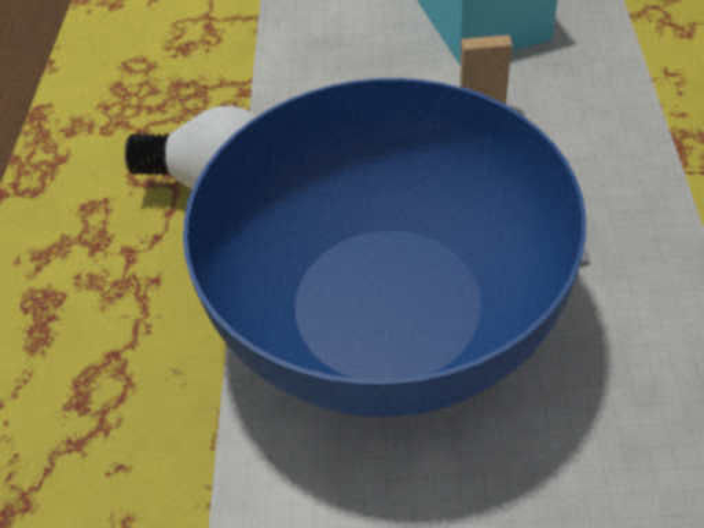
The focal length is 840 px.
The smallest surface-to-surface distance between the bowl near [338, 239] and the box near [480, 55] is 2.5 inches.
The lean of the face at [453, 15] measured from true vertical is 0°.
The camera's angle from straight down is 38°.
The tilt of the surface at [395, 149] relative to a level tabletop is 62°.
